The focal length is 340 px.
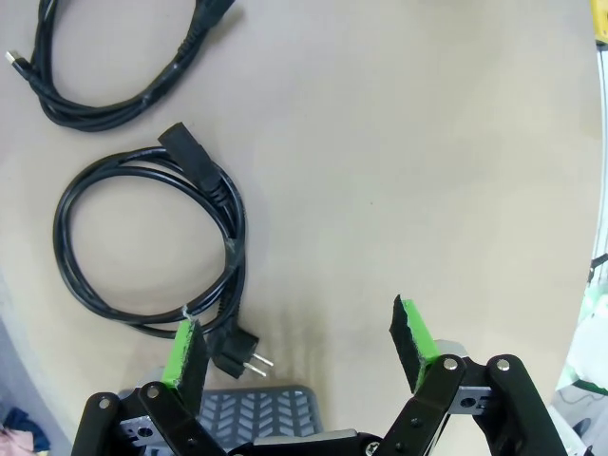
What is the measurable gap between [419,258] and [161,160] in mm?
205

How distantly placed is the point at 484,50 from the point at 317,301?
23.8cm

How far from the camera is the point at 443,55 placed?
0.705 feet

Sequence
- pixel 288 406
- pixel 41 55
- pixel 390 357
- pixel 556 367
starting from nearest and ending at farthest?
1. pixel 41 55
2. pixel 288 406
3. pixel 390 357
4. pixel 556 367

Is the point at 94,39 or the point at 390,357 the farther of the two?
the point at 390,357

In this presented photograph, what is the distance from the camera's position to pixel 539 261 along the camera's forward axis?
27.3cm

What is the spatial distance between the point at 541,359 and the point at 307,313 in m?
0.29

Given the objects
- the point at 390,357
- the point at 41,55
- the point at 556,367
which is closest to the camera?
the point at 41,55

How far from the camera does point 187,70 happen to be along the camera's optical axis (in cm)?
20.7

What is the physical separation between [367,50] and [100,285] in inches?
10.77

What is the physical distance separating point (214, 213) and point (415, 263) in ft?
0.51

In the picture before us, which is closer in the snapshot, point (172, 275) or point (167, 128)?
point (167, 128)

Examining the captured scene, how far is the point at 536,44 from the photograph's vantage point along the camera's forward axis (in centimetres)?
21.3

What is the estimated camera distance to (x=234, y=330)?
0.820 ft

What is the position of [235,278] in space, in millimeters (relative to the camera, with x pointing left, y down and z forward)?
(50, 32, 240)

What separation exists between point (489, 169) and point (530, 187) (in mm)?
49

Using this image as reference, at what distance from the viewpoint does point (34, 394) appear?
28.3cm

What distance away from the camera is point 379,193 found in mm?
243

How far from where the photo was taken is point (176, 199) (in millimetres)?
234

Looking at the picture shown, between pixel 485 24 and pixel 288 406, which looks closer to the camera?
pixel 485 24

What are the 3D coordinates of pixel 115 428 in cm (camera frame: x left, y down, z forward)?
(5.6, 5.7, 7.9)

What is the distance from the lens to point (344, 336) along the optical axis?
0.909 ft

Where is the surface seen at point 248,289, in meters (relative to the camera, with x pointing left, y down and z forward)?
(0.044, 0.043, 0.258)
